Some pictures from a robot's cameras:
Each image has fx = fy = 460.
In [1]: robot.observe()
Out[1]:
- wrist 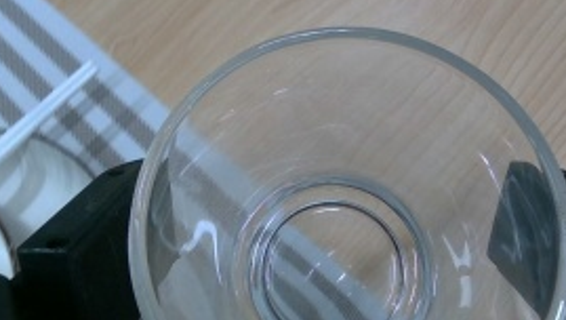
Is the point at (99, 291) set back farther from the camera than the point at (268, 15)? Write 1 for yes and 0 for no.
0
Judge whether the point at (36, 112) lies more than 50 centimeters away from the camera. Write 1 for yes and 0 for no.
0
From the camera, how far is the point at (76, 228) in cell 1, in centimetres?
7.2
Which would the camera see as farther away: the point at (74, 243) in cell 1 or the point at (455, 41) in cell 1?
point at (455, 41) in cell 1
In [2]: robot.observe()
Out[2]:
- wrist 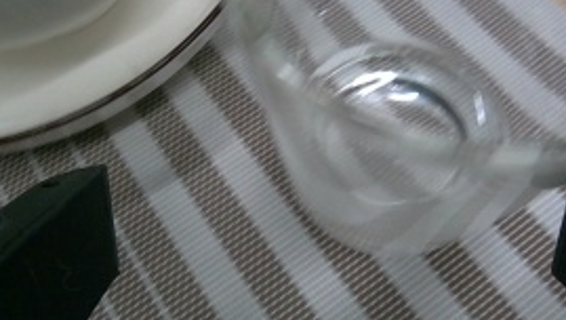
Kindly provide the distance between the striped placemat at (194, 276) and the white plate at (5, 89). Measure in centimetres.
8.9
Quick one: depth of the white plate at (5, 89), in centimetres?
15.1
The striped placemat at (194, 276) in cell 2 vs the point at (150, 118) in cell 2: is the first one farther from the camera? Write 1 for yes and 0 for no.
0
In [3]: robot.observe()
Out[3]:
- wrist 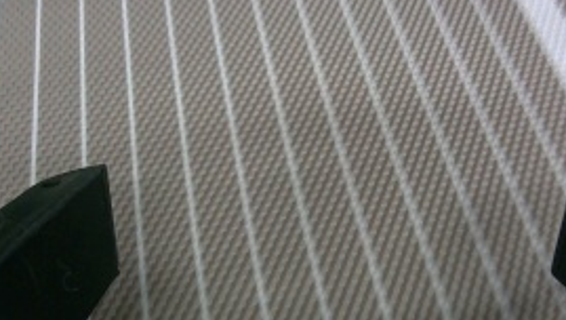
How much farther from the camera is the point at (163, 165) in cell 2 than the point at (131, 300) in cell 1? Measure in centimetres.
6.3
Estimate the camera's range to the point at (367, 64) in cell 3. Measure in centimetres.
12.6
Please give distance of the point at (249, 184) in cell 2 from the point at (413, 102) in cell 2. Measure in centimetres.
5.9
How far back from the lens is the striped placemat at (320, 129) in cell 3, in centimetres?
11.7
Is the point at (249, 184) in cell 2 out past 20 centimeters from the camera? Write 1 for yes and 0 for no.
0
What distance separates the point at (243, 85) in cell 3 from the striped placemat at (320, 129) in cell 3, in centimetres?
2.5
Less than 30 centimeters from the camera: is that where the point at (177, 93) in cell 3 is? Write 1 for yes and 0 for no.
1
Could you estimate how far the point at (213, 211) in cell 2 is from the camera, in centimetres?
13.9
